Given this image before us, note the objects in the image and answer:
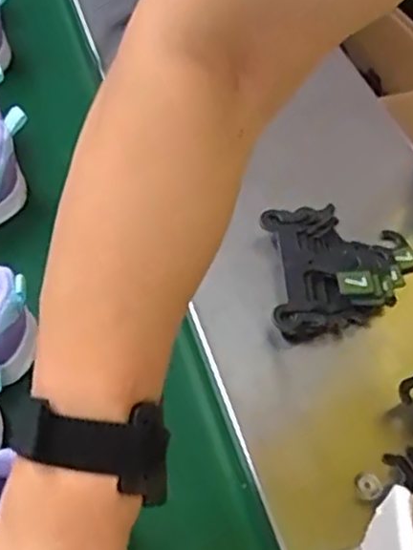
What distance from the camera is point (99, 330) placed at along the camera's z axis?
0.926 feet

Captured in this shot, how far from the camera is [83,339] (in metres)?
0.28

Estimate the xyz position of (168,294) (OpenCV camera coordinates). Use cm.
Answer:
(-1.6, 0.8, 29.6)

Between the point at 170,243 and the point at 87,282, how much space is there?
1.46 inches

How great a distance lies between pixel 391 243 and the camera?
0.56 m

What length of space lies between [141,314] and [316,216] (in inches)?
11.43

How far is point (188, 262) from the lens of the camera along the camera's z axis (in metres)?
0.30

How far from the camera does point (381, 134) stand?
791 millimetres

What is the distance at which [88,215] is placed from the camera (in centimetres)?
28.1

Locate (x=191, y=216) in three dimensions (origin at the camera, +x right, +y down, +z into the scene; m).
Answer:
(-0.006, -0.024, 0.296)

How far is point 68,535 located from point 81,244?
4.39 inches

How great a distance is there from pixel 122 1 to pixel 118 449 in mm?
604

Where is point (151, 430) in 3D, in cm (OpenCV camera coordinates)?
(-2.2, 6.2, 29.1)

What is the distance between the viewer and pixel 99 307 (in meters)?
0.28

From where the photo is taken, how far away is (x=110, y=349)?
0.925 ft

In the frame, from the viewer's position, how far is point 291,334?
49.2 centimetres

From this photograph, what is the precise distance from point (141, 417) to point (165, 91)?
129 millimetres
